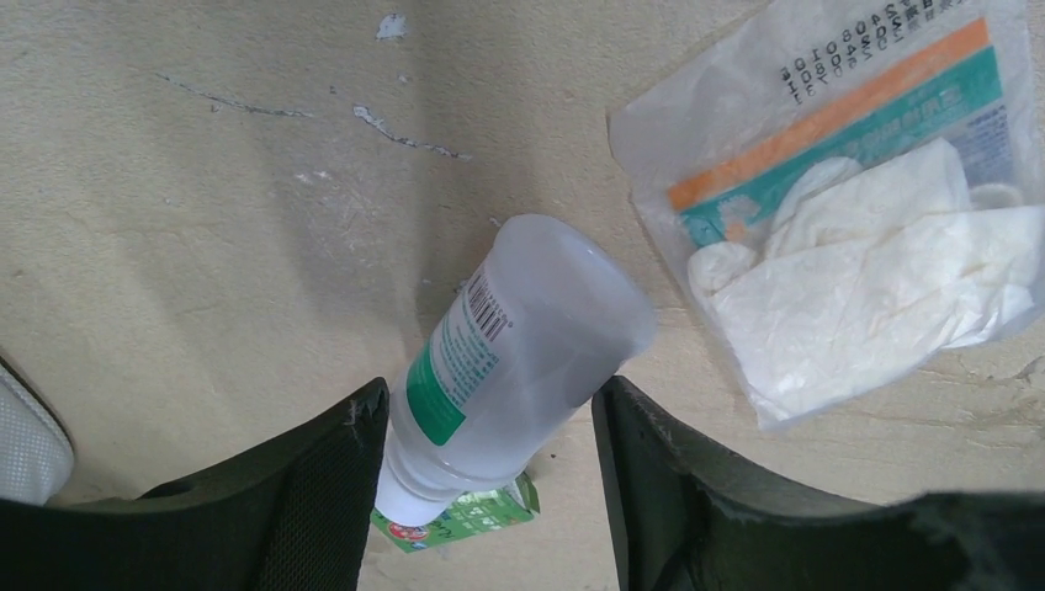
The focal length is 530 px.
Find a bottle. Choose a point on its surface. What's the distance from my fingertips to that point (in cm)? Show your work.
Where the fingertips would meet: pixel (502, 390), depth ~ 14.8 cm
Bottle: pixel (550, 319), depth ~ 12.2 cm
Ahead = object depth - fingertip depth = 12.2 - 14.8 = -2.6 cm
Right of the fingertips ~ 1.2 cm
Down from the fingertips ~ -2.1 cm
Distance = sqrt(ahead**2 + right**2 + down**2) = sqrt((-2.6)**2 + 1.2**2 + (-2.1)**2) = 3.6 cm
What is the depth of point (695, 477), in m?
0.08
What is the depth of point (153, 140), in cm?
13.2
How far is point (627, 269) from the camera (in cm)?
15.7
